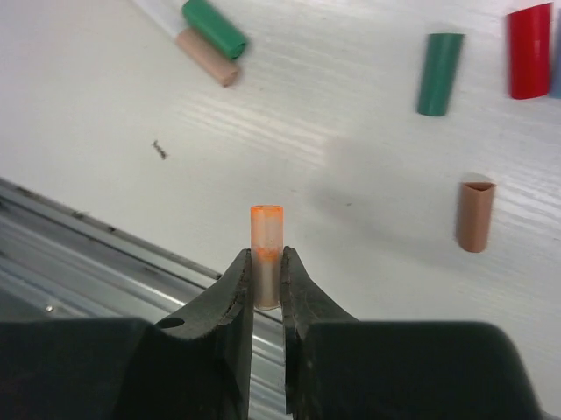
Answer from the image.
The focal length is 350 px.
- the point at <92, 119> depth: 21.3 cm
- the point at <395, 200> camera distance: 16.7 cm
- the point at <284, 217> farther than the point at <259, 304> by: 6.2 cm
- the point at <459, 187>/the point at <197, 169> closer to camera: the point at <459, 187>
